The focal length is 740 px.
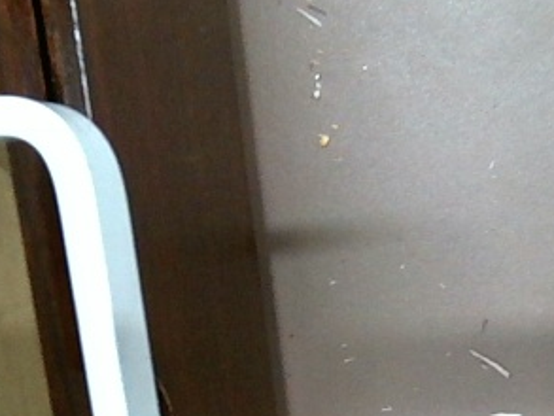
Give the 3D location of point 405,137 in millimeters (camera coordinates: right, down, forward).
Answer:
(47, -25, 270)

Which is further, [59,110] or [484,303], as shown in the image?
[484,303]

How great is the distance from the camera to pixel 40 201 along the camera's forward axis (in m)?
0.164

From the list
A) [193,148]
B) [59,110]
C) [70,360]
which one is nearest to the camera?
[59,110]

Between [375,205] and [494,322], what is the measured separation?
6.2 centimetres

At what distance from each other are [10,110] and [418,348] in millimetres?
182

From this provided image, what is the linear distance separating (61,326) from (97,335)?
31 mm

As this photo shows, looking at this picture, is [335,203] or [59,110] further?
[335,203]

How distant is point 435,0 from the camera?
26.3cm

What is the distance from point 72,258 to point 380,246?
6.22 inches

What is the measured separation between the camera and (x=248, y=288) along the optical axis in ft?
0.882

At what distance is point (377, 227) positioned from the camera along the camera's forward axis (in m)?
0.275

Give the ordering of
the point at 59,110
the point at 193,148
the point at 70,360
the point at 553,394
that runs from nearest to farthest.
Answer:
the point at 59,110
the point at 70,360
the point at 193,148
the point at 553,394

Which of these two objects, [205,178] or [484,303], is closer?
[205,178]

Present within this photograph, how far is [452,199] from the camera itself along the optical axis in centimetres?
26.5

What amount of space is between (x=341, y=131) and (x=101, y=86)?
11.2 cm

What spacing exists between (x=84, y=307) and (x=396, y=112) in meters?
0.164

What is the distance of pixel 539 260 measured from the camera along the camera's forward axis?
0.256 metres

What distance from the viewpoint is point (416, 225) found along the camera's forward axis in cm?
27.0

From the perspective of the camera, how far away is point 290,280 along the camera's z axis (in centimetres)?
28.7

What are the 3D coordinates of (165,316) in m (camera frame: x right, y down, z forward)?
(-0.031, 0.030, 0.204)

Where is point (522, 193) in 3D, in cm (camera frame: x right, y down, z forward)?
(8.7, -0.5, 25.7)

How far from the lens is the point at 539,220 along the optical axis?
0.256 m
